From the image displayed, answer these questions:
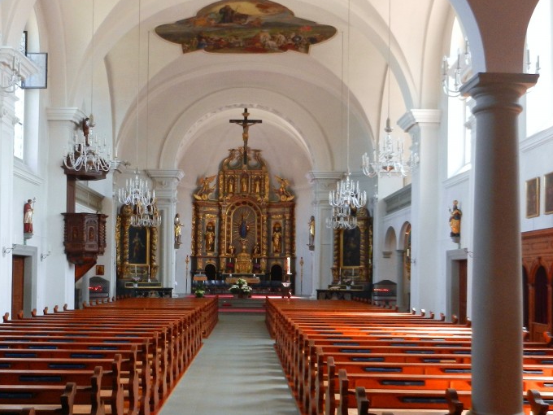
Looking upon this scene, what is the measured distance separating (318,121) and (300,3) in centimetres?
778

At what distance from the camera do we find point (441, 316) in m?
14.0

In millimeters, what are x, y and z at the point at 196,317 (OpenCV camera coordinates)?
(-1624, 2232, 14506)

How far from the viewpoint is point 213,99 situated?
26056mm

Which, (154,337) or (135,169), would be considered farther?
(135,169)

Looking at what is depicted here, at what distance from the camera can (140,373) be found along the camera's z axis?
305 inches

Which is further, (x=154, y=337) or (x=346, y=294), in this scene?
(x=346, y=294)

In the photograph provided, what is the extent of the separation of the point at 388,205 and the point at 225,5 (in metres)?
8.53

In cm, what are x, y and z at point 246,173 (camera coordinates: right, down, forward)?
(-140, -151, 3291)

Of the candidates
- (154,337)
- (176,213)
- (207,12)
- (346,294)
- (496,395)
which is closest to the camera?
(496,395)

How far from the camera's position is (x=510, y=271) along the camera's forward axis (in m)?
5.04

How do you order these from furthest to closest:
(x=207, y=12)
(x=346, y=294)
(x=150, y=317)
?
(x=346, y=294), (x=207, y=12), (x=150, y=317)

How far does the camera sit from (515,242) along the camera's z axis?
509 centimetres

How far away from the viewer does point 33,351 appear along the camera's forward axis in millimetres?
7429

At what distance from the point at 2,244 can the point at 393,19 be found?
9124mm

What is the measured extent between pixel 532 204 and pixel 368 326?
3717mm

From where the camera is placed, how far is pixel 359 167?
2578 centimetres

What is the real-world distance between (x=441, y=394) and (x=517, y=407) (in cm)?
59

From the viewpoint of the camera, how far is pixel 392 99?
22242mm

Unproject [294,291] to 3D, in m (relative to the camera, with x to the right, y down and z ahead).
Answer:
(0.81, 3.77, 32.29)

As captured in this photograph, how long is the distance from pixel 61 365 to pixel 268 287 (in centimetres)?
2538

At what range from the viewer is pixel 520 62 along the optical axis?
17.4 feet

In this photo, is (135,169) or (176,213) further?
(176,213)
